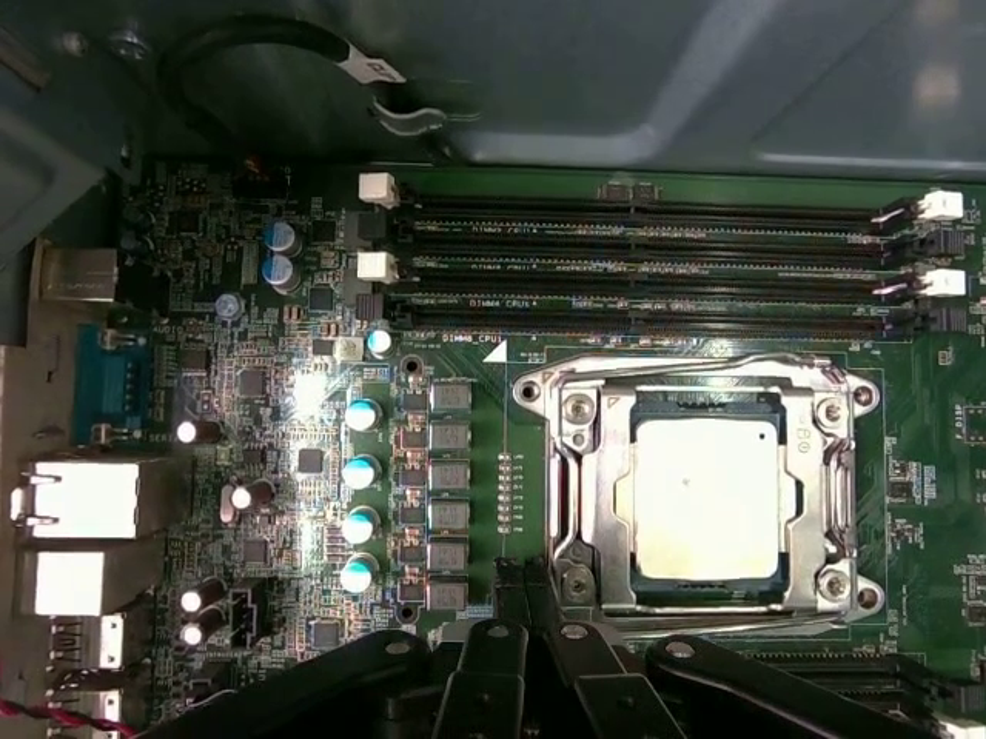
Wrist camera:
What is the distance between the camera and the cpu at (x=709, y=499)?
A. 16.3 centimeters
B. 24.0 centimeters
A. 16.3 centimeters
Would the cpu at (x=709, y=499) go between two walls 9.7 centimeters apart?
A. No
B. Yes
B. Yes
